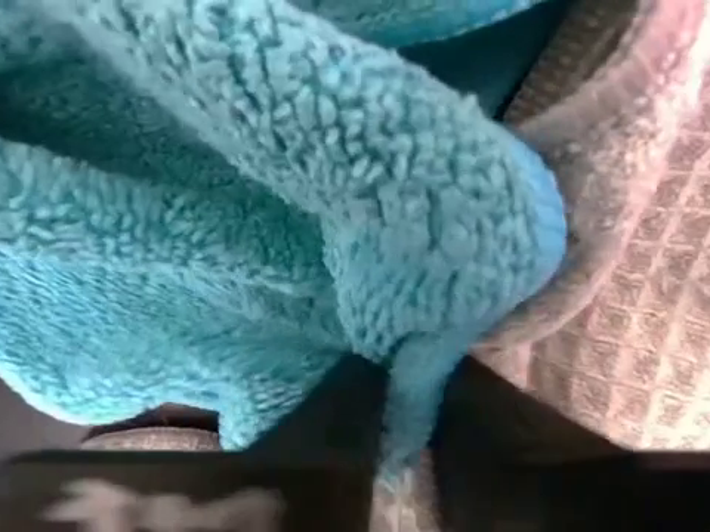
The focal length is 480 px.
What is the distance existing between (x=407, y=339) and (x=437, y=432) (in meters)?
0.02

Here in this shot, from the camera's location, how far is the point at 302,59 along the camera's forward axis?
72 mm

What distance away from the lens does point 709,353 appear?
0.349 ft

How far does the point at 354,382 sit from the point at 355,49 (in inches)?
2.04

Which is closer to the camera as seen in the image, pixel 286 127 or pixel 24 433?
pixel 286 127

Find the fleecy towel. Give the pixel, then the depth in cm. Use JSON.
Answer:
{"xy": [247, 222], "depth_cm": 10.2}

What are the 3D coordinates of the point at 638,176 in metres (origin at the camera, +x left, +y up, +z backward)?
(-0.049, 0.016, -0.084)

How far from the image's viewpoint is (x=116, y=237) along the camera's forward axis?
3.87 inches

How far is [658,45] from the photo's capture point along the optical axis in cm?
7.5

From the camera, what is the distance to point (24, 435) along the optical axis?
0.541 feet

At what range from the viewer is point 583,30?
0.08 meters

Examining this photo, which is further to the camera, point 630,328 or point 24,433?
point 24,433

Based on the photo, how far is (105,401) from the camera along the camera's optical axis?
4.93 inches

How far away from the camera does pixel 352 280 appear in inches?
3.38

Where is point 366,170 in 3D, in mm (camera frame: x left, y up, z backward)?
(-2, 15, -77)

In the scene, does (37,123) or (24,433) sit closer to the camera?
(37,123)

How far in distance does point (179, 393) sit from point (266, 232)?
0.05 meters

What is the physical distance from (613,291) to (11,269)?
0.14 meters
